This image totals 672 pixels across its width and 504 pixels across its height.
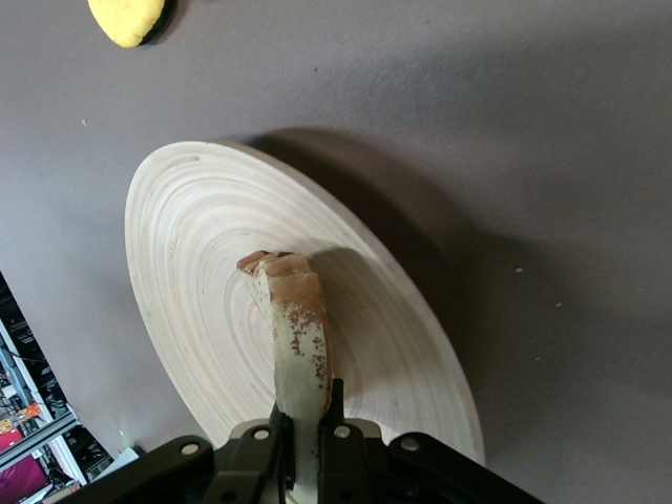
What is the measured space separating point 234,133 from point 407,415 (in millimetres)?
195

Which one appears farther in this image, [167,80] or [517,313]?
[167,80]

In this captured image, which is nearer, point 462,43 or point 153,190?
point 462,43

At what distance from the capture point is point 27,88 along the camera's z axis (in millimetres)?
455

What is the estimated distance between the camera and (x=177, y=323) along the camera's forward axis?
0.347 m

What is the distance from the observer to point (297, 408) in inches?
5.05

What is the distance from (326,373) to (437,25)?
0.135m

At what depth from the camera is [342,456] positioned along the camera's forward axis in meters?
0.104

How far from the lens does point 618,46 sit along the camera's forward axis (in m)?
0.124

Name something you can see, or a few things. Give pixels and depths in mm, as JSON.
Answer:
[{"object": "plate", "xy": [201, 273], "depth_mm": 307}, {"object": "toast", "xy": [292, 315], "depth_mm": 132}]

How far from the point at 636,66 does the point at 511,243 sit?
7.2cm

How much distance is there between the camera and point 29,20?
0.383 metres

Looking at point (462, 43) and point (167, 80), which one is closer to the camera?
point (462, 43)

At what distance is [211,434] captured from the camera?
369 millimetres

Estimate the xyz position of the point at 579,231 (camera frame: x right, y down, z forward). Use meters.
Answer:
(0.090, -0.008, 0.151)

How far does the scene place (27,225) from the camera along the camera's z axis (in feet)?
2.298

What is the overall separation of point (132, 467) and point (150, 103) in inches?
10.98

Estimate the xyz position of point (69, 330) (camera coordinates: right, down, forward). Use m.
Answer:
(-0.537, 0.153, 0.805)
